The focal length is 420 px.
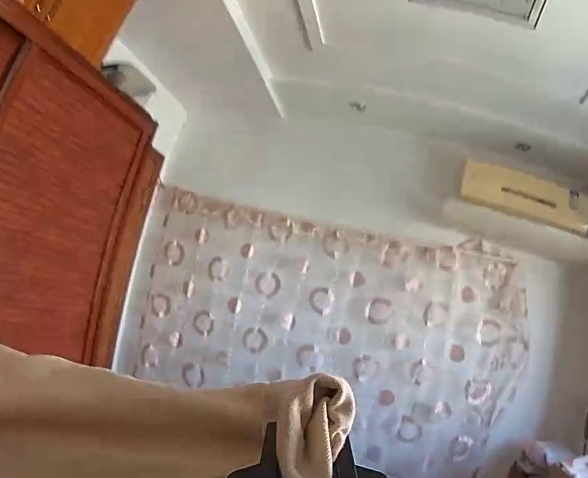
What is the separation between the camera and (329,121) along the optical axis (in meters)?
2.699

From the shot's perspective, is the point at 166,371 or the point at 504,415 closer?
the point at 504,415

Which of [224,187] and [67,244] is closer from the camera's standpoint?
[67,244]

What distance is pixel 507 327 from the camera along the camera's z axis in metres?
2.140

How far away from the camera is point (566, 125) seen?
1912 millimetres

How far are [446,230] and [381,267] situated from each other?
455 mm

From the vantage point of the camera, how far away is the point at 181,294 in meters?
2.499

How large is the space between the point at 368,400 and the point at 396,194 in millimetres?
1223

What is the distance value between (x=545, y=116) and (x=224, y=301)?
214.1cm

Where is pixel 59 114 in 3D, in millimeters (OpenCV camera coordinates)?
(-720, -427, 1121)

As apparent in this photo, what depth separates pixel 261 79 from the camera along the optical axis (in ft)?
7.759

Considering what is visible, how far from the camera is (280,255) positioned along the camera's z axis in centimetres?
246.0

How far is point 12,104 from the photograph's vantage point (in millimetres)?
927

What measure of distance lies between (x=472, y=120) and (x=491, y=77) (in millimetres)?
426

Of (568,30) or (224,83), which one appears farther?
(224,83)

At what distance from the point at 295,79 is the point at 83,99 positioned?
4.711ft

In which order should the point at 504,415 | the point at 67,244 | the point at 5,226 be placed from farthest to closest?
1. the point at 504,415
2. the point at 67,244
3. the point at 5,226

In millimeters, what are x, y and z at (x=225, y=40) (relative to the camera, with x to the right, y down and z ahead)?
(-366, -1098, 2077)

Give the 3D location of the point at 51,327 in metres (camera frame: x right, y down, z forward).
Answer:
(-0.833, 0.260, 1.235)

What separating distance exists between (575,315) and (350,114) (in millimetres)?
1871

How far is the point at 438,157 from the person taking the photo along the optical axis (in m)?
2.504

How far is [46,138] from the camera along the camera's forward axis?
1094 mm

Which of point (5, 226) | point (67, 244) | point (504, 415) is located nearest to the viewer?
point (5, 226)
